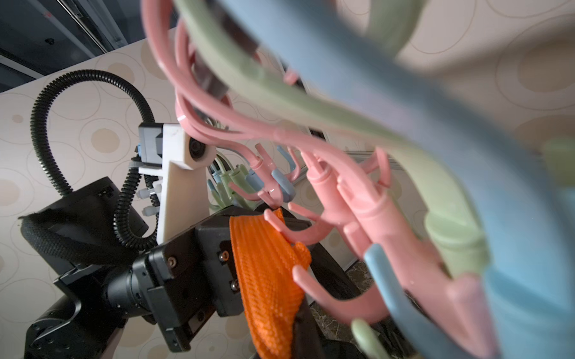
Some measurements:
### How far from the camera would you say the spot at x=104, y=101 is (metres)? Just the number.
0.525

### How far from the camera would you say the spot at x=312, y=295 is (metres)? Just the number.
0.086

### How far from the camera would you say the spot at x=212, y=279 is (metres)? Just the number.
0.157

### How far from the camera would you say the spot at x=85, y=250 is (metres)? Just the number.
0.166

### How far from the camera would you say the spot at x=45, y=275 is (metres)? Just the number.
0.527

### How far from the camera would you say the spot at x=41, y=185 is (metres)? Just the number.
0.498

